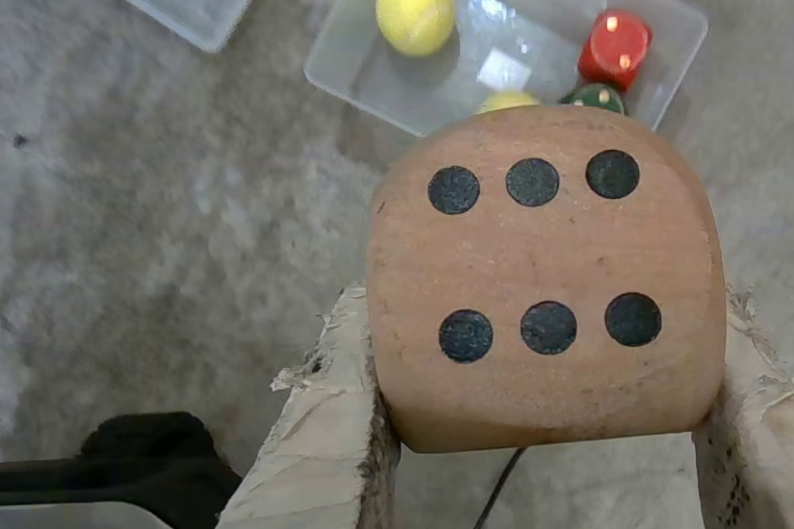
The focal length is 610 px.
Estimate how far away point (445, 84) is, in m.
0.535
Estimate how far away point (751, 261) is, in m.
0.529
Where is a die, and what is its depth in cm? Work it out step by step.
Location: (609, 62)
Edges: (587, 36), (644, 59)
Span in the image = √((644 - 587)² + (59 - 36)²) = 61 px
Actual span ≈ 4.8 cm
Distance = focal length · actual span / span in the image = 610 · 4.8 / 61 = 48.0 cm
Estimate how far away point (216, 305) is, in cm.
56.8
